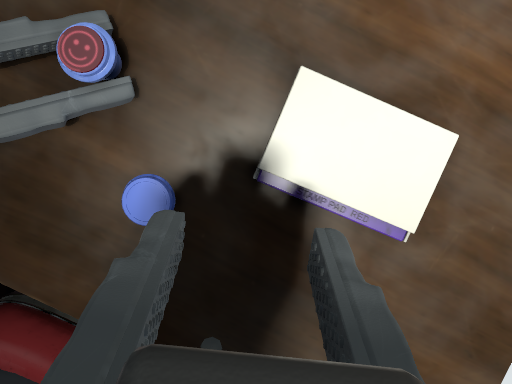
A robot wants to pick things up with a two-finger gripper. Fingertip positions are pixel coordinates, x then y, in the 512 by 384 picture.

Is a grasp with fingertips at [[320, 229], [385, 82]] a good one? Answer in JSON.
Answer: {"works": true}

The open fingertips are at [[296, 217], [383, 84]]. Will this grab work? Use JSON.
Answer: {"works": true}

